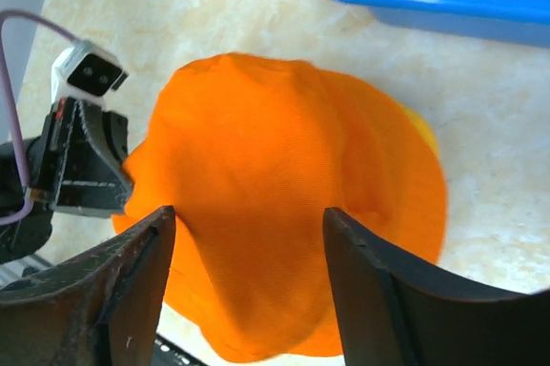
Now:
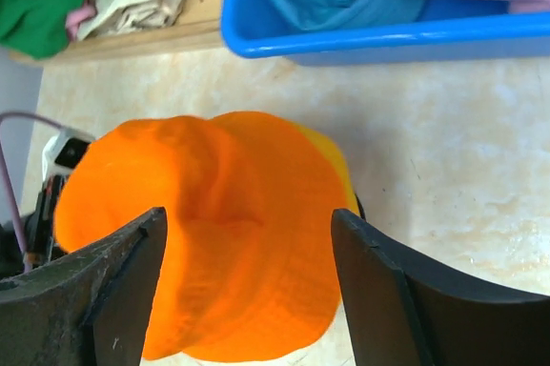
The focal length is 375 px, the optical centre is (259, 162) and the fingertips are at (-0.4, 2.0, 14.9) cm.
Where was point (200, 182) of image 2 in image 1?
[342, 156]
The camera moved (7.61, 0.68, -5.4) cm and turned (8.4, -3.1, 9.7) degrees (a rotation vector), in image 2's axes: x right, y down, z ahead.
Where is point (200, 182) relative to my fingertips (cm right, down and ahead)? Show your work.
In image 1: (342, 156)
Lens distortion: small
Corrected for the turn = (342, 156) rotated by (-8.4, 3.1, -9.7) degrees = (366, 195)
Shift in x = 366 - 200 = 166 px
Pixels from centre = 366 - 259 = 107 px
Depth = (focal length * move right - pixels from centre * move ahead) / shift = (375 * 7.61 - 107 * (-5.4)) / 166 = (2853.75 - (-577.8)) / 166 = 3431.55 / 166 = 20.7 cm
Right of the camera = (x - centre x) * depth / focal length = (200 - 259) * 20.7 / 375 = -3.3 cm
Down from the camera = (y - centre y) * depth / focal length = (182 - 162) * 20.7 / 375 = 1.1 cm
Offset = (right, down, depth) - fingertips = (-3.3, 1.1, 20.7) - (-0.4, 2.0, 14.9) = (-2.9, -0.9, 5.8) cm
If I closed now, would that point be between the fingertips? no
